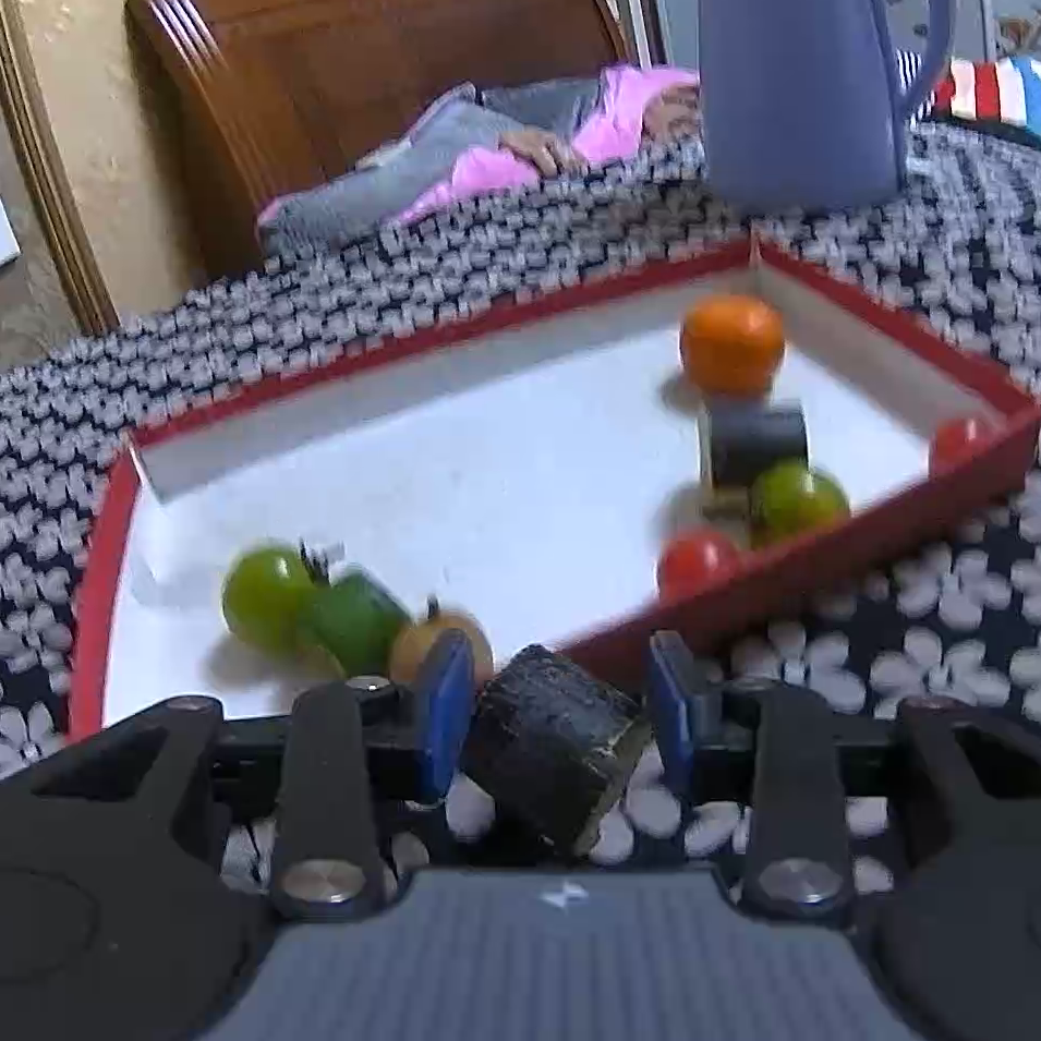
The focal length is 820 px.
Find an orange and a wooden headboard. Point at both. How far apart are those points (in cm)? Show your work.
Orange: pixel (730, 338), depth ≈ 31.5 cm
Wooden headboard: pixel (294, 73), depth ≈ 120.4 cm
Difference across the image ≈ 78.0 cm
Depth difference = 120.4 - 31.5 = 88.9 cm
Total distance = sqrt(difference across the image^2 + depth difference^2) = sqrt(78.0^2 + 88.9^2) = 118.3 cm
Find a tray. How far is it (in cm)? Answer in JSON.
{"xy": [507, 461], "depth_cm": 31.4}
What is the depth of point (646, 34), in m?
3.02
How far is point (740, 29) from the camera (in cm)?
49.4
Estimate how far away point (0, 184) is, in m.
0.80
